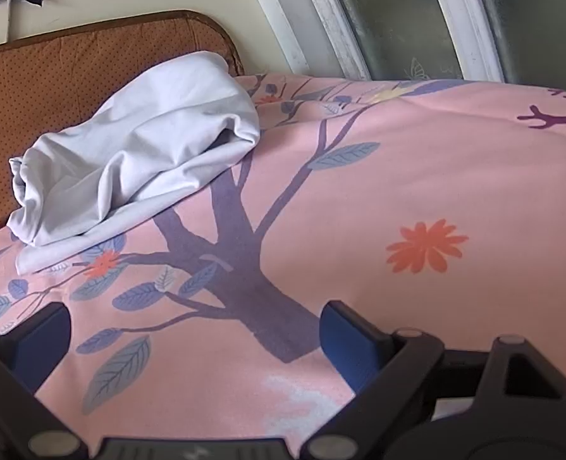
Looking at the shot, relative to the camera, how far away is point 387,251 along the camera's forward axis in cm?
19.9

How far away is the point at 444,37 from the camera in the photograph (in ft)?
1.445

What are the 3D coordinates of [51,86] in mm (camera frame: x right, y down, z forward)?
(-244, -154, 447)

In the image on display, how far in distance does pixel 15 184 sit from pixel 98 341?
0.575 feet

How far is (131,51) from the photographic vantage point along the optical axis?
485 mm

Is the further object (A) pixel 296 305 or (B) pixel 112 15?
(B) pixel 112 15

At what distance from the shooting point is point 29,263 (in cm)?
30.7

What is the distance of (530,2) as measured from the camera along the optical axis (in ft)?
1.007

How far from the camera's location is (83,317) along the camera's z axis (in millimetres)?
252

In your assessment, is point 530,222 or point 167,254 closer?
point 530,222

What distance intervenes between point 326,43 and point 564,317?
51.7cm

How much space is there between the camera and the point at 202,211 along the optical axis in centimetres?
30.1

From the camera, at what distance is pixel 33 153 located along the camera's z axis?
1.149 ft

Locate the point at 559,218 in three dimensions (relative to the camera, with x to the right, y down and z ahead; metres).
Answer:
(0.112, -0.003, 0.167)

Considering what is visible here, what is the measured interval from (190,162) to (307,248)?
0.117 meters

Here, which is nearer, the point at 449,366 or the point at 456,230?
the point at 449,366

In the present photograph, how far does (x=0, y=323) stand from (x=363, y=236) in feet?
0.836

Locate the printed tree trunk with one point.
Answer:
[242,271]
